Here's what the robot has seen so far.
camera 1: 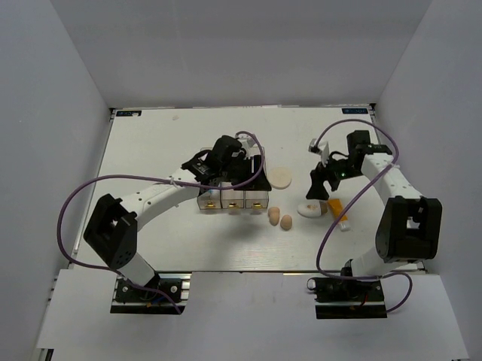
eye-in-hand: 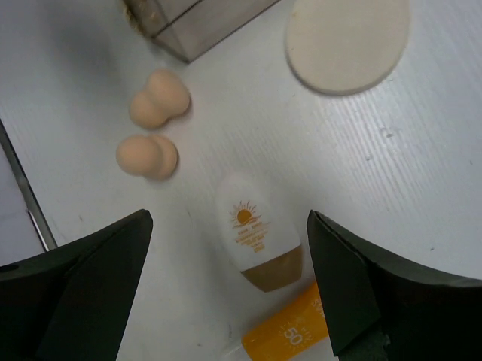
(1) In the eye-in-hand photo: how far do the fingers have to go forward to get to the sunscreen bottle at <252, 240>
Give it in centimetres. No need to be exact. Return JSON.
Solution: {"estimate_cm": 3}
